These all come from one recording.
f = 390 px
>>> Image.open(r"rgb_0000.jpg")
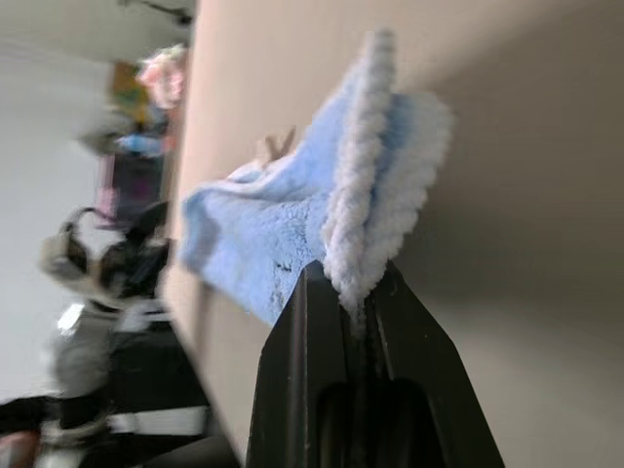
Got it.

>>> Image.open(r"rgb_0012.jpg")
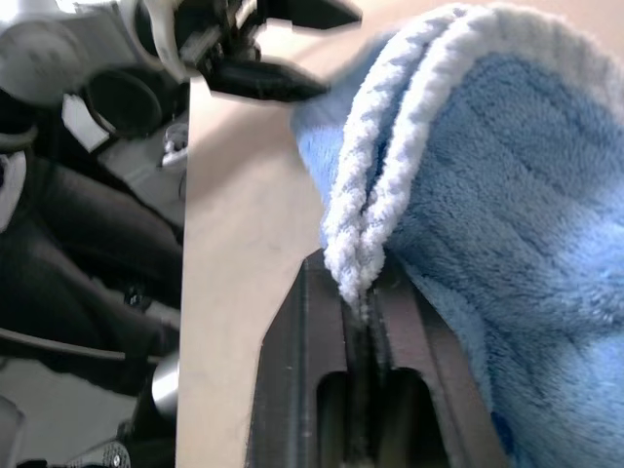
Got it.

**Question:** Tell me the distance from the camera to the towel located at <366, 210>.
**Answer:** Roughly 2.8 inches

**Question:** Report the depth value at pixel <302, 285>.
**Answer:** Roughly 2.7 inches

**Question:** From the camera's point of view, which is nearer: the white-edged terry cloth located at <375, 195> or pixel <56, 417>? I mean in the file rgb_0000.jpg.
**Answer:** The white-edged terry cloth located at <375, 195>

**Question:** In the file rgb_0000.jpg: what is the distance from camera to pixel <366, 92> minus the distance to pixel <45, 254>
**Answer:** Roughly -11.8 inches

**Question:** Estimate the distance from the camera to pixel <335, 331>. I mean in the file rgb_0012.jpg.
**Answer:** Roughly 2.4 inches

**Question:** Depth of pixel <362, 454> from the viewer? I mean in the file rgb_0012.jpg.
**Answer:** Roughly 2.5 inches

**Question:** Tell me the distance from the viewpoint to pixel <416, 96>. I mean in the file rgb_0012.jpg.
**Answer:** Roughly 2.7 inches

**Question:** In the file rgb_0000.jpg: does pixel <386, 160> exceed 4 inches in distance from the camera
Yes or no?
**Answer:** No

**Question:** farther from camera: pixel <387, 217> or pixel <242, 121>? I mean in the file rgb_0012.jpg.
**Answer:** Pixel <242, 121>

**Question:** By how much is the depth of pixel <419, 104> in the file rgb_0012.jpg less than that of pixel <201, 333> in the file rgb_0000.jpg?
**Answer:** 15.5 inches

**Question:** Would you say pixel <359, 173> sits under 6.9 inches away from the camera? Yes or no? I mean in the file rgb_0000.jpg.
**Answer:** Yes

